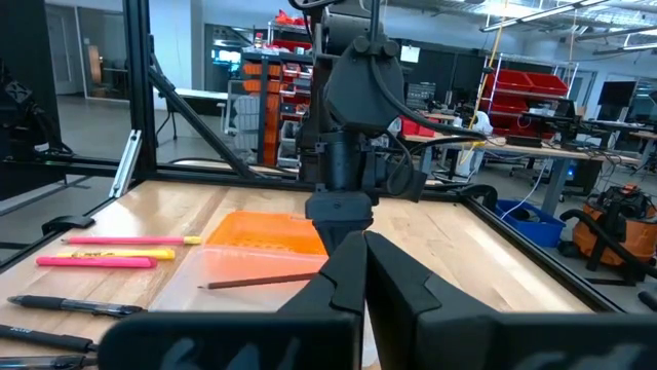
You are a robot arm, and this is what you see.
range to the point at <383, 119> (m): 0.26
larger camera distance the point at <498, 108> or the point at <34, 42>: point at <498, 108>
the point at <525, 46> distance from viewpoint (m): 4.32
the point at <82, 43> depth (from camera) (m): 4.21
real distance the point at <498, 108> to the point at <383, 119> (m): 3.91
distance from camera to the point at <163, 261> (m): 0.44
